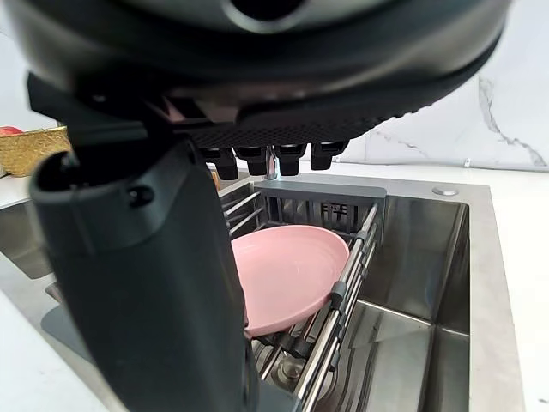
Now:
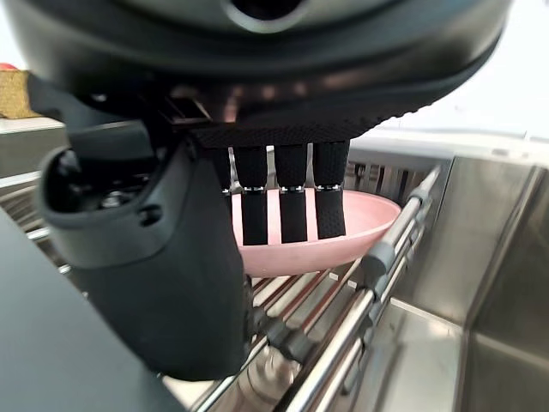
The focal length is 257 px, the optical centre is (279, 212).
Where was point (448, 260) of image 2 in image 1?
[409, 272]
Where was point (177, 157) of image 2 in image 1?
on the gripper
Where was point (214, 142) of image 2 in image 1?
on the gripper
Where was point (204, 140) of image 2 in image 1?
on the gripper
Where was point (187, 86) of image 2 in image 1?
on the gripper
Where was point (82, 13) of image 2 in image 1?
on the gripper
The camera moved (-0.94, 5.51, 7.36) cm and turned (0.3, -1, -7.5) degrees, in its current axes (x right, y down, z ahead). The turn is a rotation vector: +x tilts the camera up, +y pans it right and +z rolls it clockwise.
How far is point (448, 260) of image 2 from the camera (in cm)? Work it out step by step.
Same point in image 1: (409, 272)
Lens distortion: small
Without the rotation = (409, 272) rotated by (-0.3, 1, 7.5) degrees = (406, 291)
Disparity in x = 406 - 448 = -42 px
Pixels from centre = 406 - 279 = 127 px
Depth = (focal length * move right - pixels from centre * move ahead) / disparity = (257 * (-0.94) - 127 * 7.36) / (-42) = (-241.58 - 934.72) / (-42) = -1176.3 / (-42) = 28.0 cm
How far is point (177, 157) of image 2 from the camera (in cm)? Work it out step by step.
Same point in image 1: it moves with the camera, so can't triangulate
Estimated depth ~ 5.5 cm
